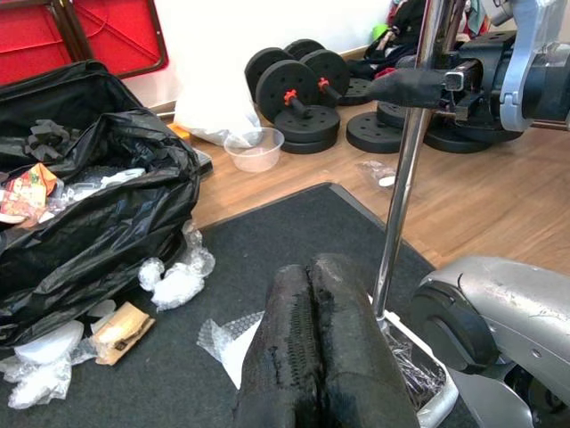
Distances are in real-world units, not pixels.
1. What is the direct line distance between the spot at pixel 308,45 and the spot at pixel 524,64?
approximately 1.148 metres
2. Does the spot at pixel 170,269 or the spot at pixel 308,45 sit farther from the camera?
the spot at pixel 308,45
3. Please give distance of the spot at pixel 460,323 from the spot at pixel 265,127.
approximately 0.875 metres
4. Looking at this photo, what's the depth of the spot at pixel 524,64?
approximately 0.257 metres
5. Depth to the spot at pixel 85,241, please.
approximately 0.621 metres
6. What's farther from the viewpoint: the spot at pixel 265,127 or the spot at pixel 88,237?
the spot at pixel 265,127
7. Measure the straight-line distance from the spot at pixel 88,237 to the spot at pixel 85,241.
approximately 0.007 metres
